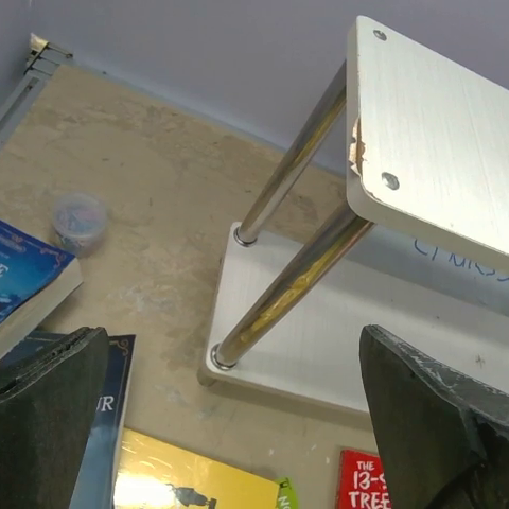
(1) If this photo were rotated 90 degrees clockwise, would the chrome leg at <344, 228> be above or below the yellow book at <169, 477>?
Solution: below
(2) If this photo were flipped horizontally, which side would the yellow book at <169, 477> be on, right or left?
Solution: right
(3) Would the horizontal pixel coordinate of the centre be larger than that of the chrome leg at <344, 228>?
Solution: no
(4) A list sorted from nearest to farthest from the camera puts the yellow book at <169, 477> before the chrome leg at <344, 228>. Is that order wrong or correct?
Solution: wrong
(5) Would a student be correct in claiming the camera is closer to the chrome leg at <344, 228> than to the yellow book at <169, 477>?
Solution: yes
